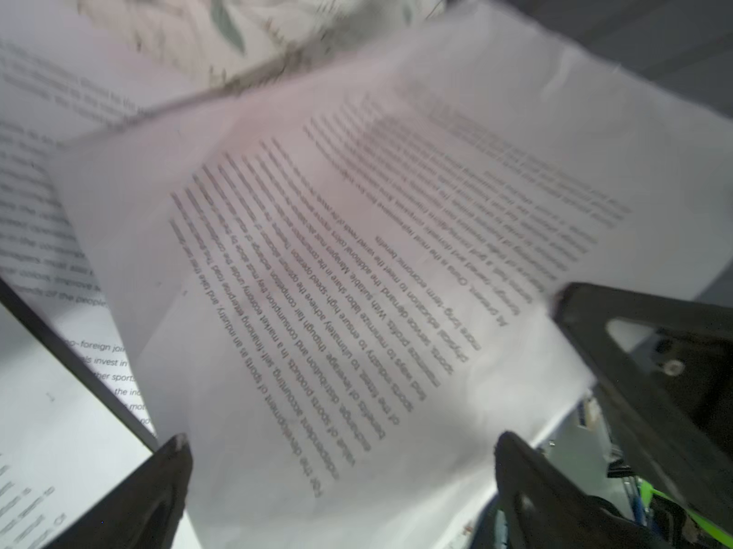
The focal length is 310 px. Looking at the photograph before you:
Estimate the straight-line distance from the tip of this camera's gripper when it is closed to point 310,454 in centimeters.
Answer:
1.2

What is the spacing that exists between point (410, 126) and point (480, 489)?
0.16 m

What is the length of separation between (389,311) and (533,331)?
0.171 feet

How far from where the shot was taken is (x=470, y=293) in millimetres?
123

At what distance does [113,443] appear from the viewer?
14.0cm

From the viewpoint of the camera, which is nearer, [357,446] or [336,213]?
[357,446]

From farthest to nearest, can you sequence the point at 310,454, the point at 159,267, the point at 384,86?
the point at 384,86, the point at 159,267, the point at 310,454

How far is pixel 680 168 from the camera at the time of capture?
5.84 inches

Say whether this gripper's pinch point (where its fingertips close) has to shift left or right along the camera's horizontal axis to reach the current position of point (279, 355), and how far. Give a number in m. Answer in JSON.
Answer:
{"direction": "left", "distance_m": 0.024}

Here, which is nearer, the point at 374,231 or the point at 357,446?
the point at 357,446

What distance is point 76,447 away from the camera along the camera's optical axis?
131 millimetres

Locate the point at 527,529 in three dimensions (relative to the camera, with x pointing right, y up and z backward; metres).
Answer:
(0.042, -0.062, -0.084)

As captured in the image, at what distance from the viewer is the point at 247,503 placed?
0.10m

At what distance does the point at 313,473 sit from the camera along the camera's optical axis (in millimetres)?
97

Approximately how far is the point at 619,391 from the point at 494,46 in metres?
0.19

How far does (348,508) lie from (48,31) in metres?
0.23

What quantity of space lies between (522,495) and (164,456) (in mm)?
95

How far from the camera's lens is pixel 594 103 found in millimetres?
170

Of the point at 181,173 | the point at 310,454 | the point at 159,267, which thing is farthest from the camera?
the point at 181,173

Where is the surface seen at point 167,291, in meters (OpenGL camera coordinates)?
(-0.085, -0.007, -0.124)

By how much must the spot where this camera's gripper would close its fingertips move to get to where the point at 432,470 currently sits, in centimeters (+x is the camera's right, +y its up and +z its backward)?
(2.9, -0.8, -0.7)

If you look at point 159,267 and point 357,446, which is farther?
point 159,267

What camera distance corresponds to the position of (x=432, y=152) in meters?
0.16

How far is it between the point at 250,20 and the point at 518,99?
0.17 meters

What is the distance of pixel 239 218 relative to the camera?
5.57 inches

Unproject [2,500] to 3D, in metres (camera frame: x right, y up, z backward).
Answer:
(-0.150, -0.087, -0.115)

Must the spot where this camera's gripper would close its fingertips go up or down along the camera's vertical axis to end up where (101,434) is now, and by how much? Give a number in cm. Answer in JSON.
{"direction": "down", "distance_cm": 2.0}
